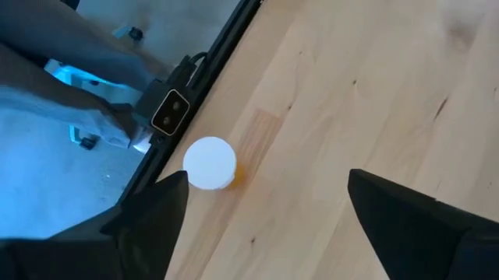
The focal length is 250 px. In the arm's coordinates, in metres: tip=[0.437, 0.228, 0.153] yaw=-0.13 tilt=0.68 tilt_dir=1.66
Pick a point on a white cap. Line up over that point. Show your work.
White cap: pixel (210, 160)
Spot straight below the gripper: (285, 203)
Error right in the picture ≈ -0.059 m
Error up in the picture ≈ 0.032 m
Picture right, in the arm's axes = (cos(yaw), sin(yaw)) = (cos(-0.13), sin(-0.13)) = (0.992, -0.130)
Picture up, in the arm's axes = (-sin(yaw), cos(yaw)) = (0.130, 0.992)
Move = error right × picture right + error up × picture up = -0.059 × (0.992, -0.130) + 0.032 × (0.130, 0.992) = (-0.054, 0.039) m
Goal = tip + move = (0.437, 0.228) + (-0.054, 0.039) = (0.383, 0.267) m
Distance to move = √((-0.054)² + 0.039²) = 0.067 m
Lined up before the move (within 0.02 m)? 0.067 ≥ 0.02, so no
